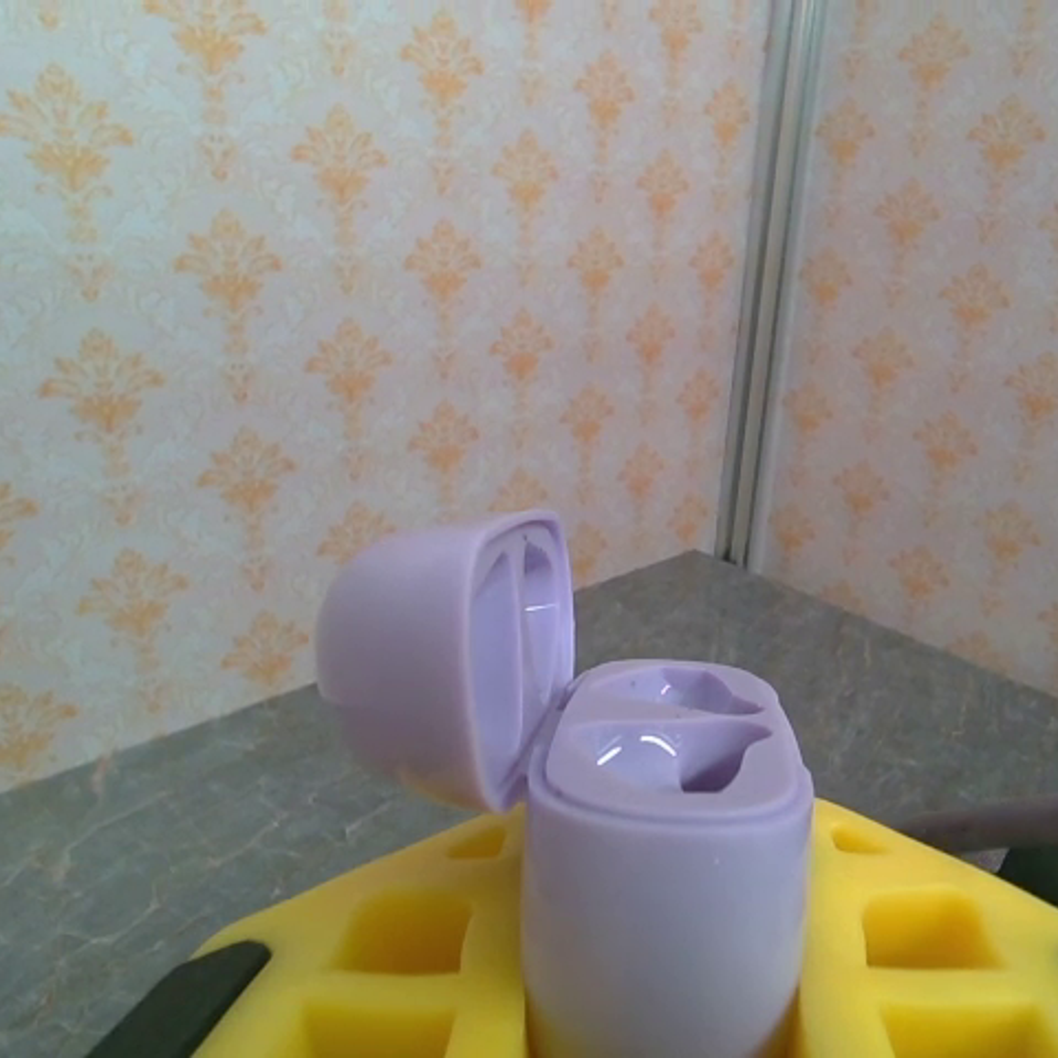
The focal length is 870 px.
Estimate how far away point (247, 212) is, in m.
0.489
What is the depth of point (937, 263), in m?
0.724
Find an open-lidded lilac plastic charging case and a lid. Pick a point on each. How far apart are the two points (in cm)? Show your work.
Open-lidded lilac plastic charging case: at (657, 772), depth ≈ 6.7 cm
Lid: at (444, 649), depth ≈ 6.2 cm
Gap in the image plane ≈ 1.8 cm
Depth gap = 6.7 - 6.2 = 0.5 cm
Distance = √(gap in the image plane² + depth gap²) = √(1.8² + 0.5²) = 1.9 cm
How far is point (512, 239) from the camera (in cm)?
62.5
